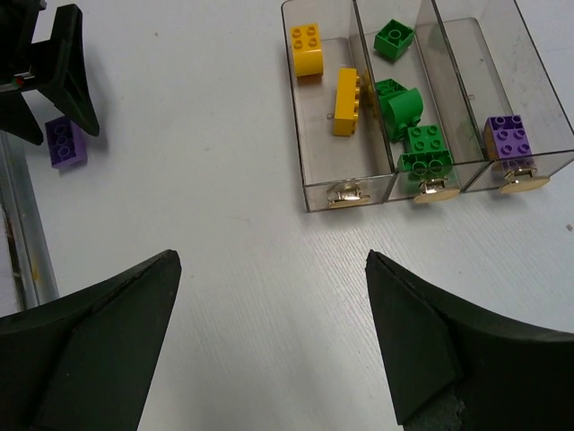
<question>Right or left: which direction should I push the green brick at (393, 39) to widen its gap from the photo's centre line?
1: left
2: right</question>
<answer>2: right</answer>
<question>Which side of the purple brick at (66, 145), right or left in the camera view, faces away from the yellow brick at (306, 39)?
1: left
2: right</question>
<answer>1: left</answer>
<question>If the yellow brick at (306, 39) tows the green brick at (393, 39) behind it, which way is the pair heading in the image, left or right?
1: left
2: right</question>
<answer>1: left</answer>
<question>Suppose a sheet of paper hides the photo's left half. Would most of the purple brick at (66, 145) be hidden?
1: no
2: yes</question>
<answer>2: yes</answer>
